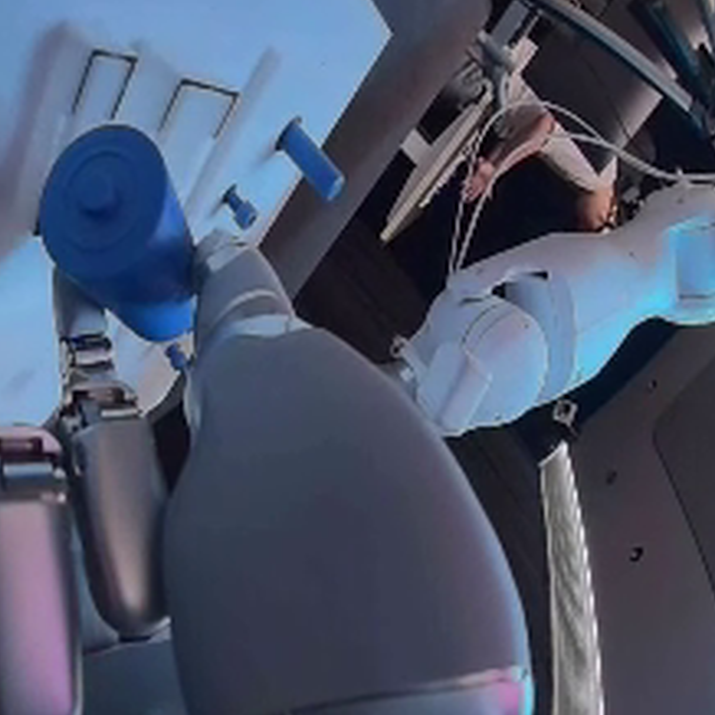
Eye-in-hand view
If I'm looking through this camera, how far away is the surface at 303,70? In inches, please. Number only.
9
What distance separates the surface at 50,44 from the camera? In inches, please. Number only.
3
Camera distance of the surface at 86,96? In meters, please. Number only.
0.10
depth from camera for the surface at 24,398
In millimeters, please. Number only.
189
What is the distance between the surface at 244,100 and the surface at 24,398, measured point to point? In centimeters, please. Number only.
17
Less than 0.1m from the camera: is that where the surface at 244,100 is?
nope
